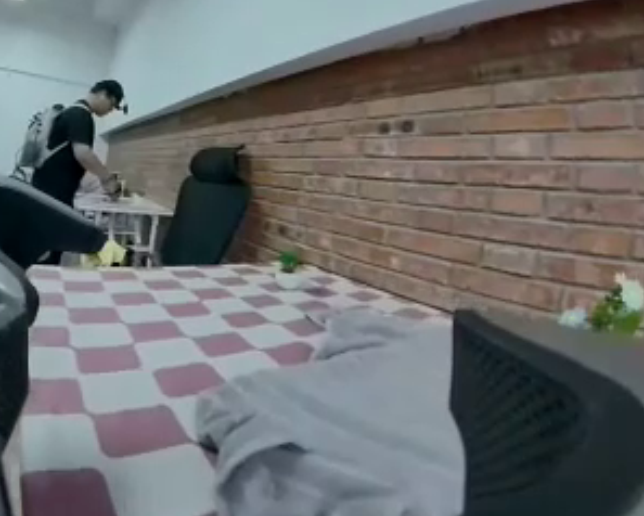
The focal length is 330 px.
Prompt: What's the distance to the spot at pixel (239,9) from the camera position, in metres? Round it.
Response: approximately 1.13 m

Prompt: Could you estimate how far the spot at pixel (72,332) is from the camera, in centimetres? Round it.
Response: approximately 41 cm

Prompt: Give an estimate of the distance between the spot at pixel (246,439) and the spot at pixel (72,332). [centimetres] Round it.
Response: approximately 33 cm

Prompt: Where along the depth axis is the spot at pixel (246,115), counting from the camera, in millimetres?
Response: approximately 1353 mm

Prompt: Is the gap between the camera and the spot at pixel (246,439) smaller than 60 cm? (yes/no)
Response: yes

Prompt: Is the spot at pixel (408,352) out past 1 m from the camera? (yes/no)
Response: no

